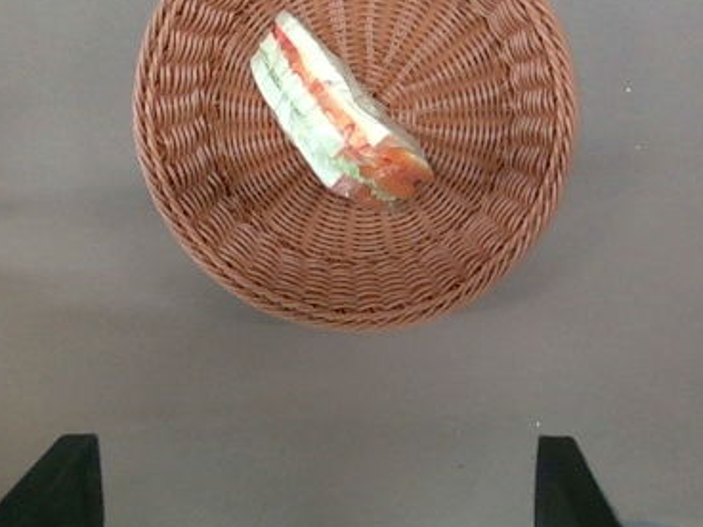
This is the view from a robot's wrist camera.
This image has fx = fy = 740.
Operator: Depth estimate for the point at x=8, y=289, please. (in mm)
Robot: It's about 596 mm away.
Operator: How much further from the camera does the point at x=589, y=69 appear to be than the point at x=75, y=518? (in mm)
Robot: 373 mm behind.
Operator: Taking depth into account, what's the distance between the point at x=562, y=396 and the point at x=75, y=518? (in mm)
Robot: Somewhere around 510 mm.
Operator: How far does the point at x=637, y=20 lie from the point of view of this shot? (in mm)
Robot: It's 502 mm away.
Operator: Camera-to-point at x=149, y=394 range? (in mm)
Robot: Looks like 618 mm.
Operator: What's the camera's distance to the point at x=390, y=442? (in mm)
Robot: Somewhere near 620 mm.
